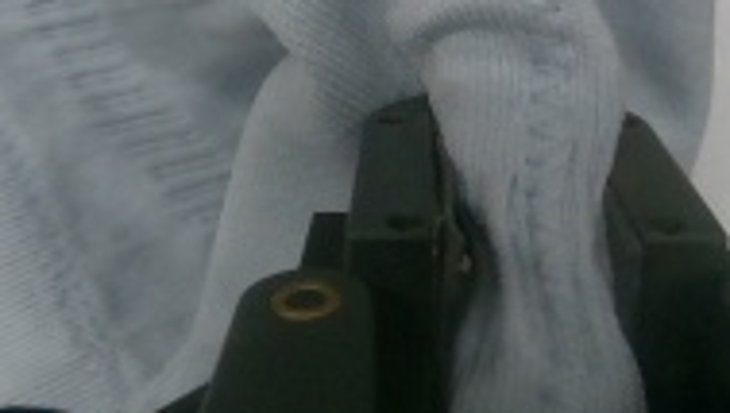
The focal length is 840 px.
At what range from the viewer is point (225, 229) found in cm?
15.0

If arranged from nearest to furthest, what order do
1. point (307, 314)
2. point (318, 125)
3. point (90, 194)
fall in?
point (307, 314), point (318, 125), point (90, 194)

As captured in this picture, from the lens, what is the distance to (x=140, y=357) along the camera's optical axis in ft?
0.509

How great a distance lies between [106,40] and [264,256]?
2.58 inches

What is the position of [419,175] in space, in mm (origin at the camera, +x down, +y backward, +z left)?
(-3, -87, -6)

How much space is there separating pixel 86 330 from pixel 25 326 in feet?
0.034

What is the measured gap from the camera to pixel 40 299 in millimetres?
157

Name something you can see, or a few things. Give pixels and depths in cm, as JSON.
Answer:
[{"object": "garment", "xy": [175, 52], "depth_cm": 16.9}]

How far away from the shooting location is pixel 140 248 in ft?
0.548

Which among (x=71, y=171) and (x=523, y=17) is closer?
(x=523, y=17)

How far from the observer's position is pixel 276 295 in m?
0.074

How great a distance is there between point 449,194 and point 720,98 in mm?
163

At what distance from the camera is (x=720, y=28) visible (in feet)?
0.775

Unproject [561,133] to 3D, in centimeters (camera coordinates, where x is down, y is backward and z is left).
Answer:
(-0.8, -8.9, -2.1)

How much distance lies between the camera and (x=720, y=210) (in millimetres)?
210

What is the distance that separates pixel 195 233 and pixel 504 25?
0.094 m

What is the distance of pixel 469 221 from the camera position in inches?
3.60

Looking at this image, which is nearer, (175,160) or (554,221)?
(554,221)
